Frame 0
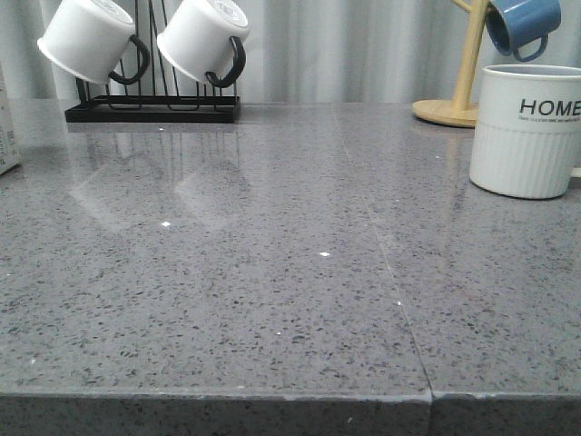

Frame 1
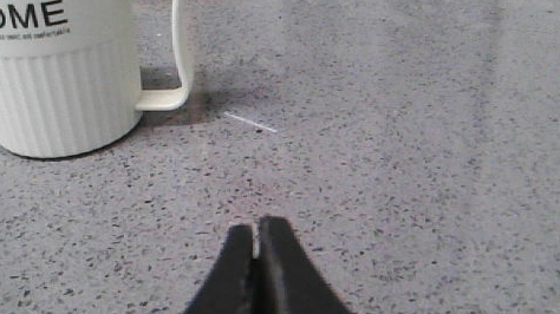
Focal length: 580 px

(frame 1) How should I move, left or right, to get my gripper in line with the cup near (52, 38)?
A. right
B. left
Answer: B. left
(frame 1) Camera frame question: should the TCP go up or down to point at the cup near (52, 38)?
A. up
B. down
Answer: A. up
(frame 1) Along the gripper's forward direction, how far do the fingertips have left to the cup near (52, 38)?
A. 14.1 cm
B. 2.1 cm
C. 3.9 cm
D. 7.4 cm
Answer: A. 14.1 cm
